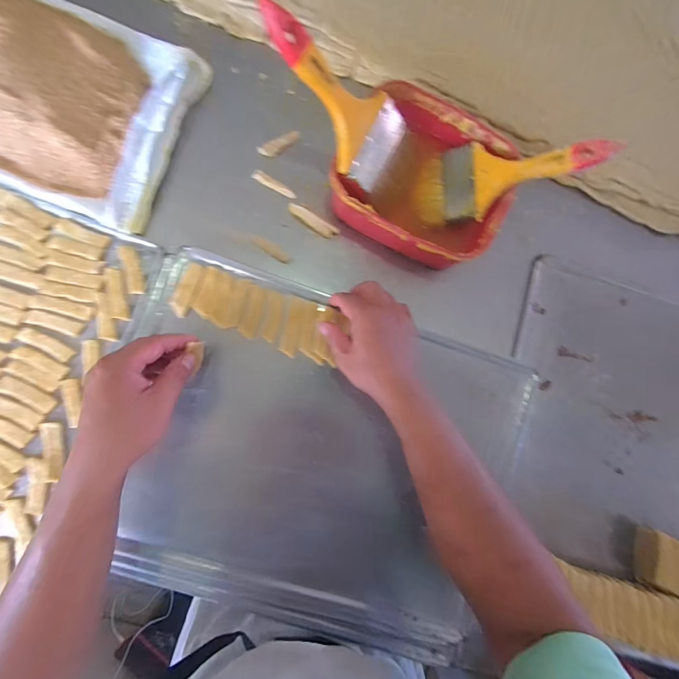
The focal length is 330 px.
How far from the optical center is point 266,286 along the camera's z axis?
38.6cm

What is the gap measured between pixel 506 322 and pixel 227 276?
14.27 inches

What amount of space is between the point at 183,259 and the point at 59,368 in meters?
0.18

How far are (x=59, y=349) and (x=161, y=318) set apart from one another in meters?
0.12

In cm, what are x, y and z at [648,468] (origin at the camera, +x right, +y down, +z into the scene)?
(42.7, 17.8, 45.9)

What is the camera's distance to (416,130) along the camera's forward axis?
0.41 meters

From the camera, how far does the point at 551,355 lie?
0.45 m

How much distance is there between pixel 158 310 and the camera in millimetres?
370

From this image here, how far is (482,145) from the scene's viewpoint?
0.40m

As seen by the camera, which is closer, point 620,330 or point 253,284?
point 253,284

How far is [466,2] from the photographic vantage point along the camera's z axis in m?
0.45

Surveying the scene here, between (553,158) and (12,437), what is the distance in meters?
0.66

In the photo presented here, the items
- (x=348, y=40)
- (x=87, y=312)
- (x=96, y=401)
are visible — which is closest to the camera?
(x=96, y=401)

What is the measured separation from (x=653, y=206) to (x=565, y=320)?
21.7cm

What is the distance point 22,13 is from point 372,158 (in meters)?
0.41

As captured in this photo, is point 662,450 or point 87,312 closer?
point 87,312

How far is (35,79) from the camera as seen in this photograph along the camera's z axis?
348 millimetres

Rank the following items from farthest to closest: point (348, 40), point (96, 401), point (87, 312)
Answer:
point (348, 40) → point (87, 312) → point (96, 401)

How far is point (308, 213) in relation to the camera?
1.350 ft

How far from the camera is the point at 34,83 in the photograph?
348 millimetres

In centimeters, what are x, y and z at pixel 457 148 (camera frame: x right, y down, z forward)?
(14.4, -23.4, 40.7)

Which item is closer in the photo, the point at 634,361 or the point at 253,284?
the point at 253,284

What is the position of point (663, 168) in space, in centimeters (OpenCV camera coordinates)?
(49.7, -26.2, 50.9)
